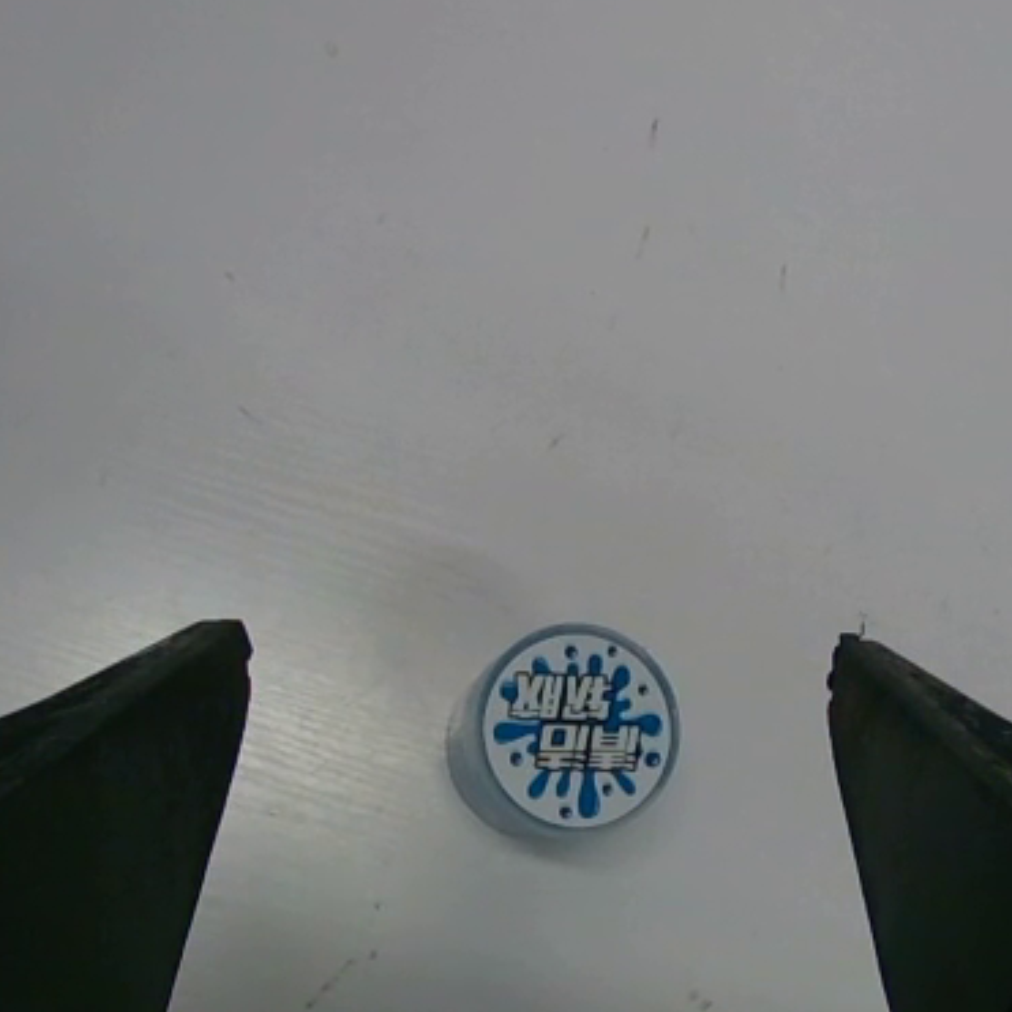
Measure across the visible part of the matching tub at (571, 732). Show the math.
Actual span: about 6.3 cm
Opposite edges: (493, 663), (641, 812)
Span in pixels = sqrt((641 - 493)^2 + (812 - 663)^2) = 210 px
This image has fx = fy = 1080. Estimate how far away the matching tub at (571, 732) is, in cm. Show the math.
Depth = focal length * actual span / span in pixels = 1080 * 6.3 / 210 = 32.4 cm
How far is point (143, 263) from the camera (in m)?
0.40
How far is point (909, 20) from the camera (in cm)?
52.9
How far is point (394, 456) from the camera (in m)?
0.41
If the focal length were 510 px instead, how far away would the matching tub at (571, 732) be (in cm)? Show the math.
Depth = focal length * actual span / span in pixels = 510 * 6.3 / 210 = 15.3 cm
